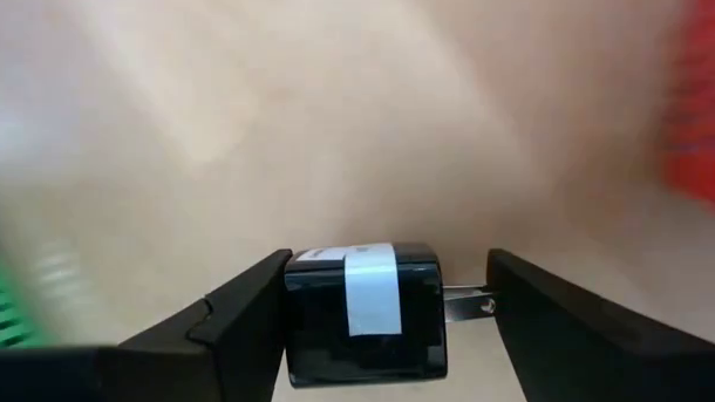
Input: what depth is the small black block located at (361, 309) at
No need to be exact. Tell me briefly.
Output: Around 8 centimetres.
Input: what depth is the point at (32, 110) at
No need to be exact. Tell me briefly.
Output: Around 14 centimetres.
Input: what depth is the point at (665, 46) at
No need to be exact. Tell me briefly.
Output: Around 10 centimetres.
Input: what depth is the point at (26, 201) at
No need to be exact. Tell me briefly.
Output: Around 15 centimetres.
